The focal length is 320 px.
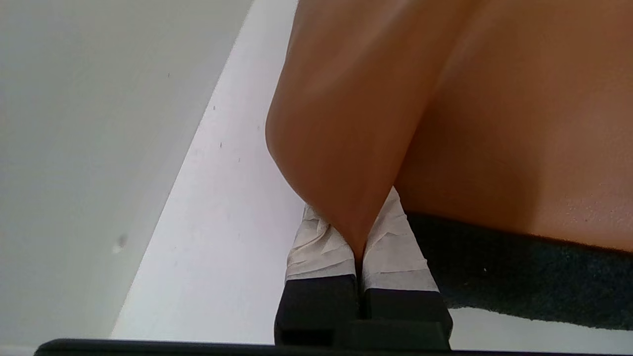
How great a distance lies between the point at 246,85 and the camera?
0.827ft

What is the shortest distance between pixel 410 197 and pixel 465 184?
0.02 meters

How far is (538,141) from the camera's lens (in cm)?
13.1

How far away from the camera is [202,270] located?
0.20 meters

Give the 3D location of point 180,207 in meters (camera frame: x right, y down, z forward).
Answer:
(-0.089, 0.016, 0.210)

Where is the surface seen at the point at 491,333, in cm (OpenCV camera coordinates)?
(8.6, 7.4, 15.7)

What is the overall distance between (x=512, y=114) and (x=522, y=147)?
0.047 feet

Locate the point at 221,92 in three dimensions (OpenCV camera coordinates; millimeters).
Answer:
(-68, -64, 230)

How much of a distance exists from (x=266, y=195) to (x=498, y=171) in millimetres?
138

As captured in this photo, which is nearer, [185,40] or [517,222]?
[517,222]

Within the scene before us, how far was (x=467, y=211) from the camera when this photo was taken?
14.2cm

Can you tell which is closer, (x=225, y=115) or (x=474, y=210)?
(x=474, y=210)

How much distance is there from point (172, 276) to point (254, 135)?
11.1 cm

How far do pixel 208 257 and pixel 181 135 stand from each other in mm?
78

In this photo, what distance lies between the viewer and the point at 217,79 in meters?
0.23

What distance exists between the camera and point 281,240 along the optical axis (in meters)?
0.20

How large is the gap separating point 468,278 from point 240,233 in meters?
0.13

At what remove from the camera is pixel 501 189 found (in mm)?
136

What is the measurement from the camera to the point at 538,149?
131 millimetres

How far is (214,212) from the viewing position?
0.21m

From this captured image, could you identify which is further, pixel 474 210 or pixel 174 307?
pixel 174 307
